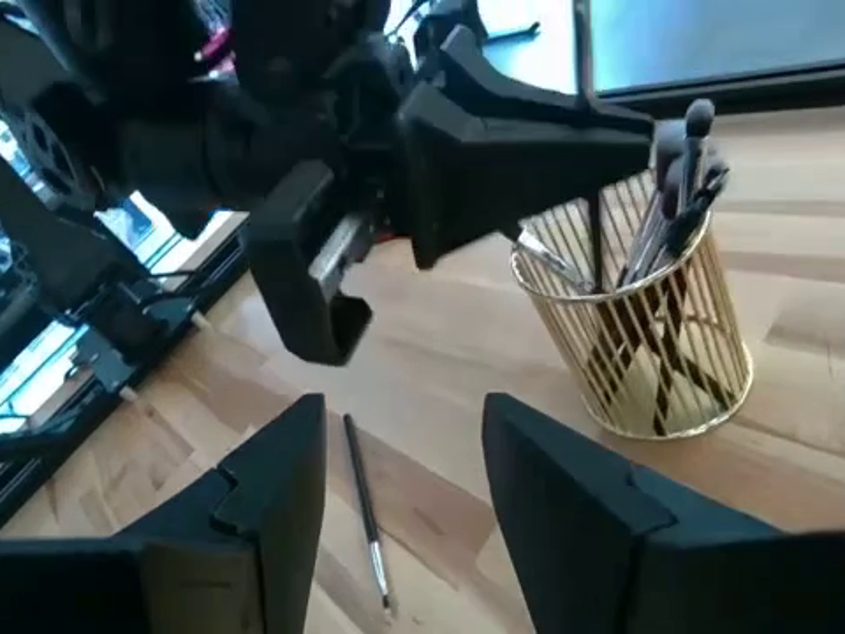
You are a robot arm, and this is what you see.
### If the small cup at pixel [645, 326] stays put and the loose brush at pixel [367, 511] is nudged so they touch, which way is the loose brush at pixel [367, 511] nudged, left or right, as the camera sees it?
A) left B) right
B

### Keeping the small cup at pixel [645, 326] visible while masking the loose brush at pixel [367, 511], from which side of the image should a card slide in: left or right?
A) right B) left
B

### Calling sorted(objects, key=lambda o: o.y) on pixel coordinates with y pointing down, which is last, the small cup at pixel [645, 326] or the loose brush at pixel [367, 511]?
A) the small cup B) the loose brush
B

